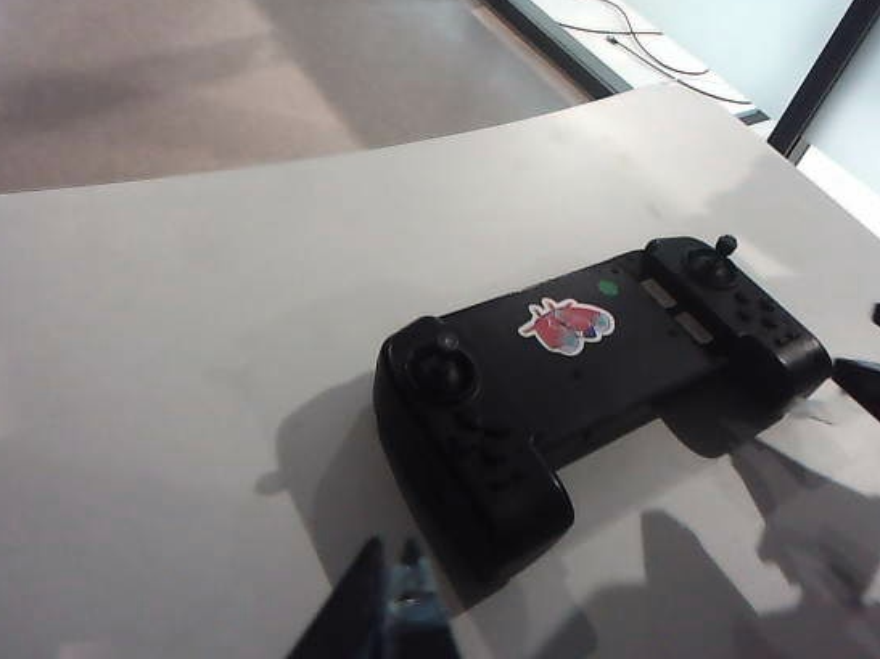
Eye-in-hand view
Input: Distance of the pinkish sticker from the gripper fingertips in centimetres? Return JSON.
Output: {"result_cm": 26.0}
